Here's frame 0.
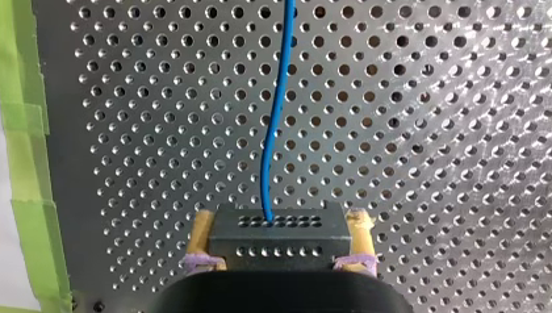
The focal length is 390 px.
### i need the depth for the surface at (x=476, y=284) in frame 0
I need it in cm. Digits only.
34.6

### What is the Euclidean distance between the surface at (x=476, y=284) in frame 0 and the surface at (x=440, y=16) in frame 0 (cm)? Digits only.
22.9

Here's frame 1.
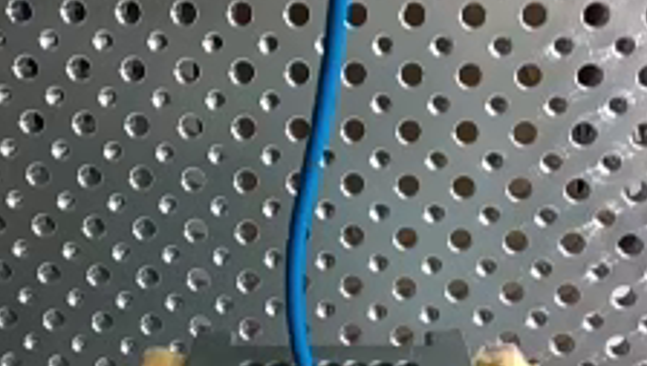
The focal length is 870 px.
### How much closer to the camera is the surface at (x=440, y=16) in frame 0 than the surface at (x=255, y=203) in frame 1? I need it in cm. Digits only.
4.3

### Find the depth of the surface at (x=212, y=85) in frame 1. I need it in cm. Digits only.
31.8

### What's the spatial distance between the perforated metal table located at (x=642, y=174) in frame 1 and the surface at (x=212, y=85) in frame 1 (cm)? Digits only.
15.7

